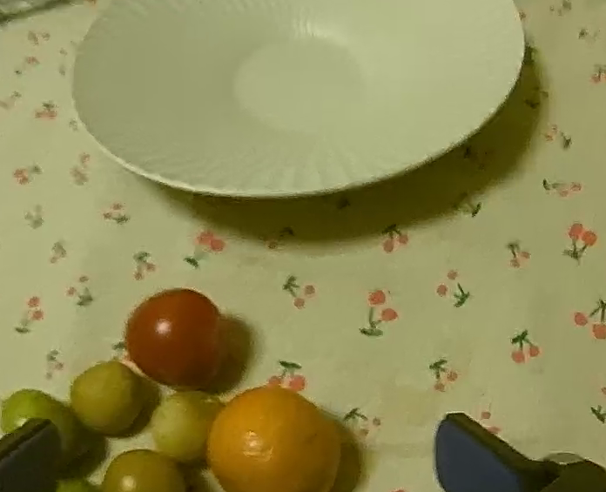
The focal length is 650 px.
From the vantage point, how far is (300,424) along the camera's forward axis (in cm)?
19.2

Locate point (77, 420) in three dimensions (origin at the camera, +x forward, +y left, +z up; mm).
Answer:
(222, 82, -64)

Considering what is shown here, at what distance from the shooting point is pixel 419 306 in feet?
0.799

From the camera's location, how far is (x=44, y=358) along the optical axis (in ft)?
0.843

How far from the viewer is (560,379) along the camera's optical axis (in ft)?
0.707

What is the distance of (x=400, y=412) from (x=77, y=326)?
0.455 feet

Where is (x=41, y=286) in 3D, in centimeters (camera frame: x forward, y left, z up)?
(28.3, 12.0, -1.8)

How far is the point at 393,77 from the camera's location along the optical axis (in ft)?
1.023

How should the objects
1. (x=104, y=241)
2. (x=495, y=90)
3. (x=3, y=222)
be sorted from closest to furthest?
(x=495, y=90), (x=104, y=241), (x=3, y=222)

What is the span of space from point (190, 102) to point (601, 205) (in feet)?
0.646

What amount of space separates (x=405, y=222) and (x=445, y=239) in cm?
1.8

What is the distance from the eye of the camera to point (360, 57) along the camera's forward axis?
12.92 inches

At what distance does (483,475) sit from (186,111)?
0.781 ft

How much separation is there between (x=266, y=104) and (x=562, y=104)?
0.478 feet

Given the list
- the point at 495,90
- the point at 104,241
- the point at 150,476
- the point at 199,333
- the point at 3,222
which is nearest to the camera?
the point at 150,476

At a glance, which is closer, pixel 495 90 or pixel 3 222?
pixel 495 90

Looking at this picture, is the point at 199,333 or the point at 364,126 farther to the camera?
the point at 364,126

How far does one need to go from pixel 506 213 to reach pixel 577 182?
0.128 feet

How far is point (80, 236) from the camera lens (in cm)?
29.0

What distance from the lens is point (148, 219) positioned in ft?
0.942

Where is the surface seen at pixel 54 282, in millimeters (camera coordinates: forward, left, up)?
(281, 113, -16)

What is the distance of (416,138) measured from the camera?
0.261 meters

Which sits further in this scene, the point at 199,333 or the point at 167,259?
the point at 167,259
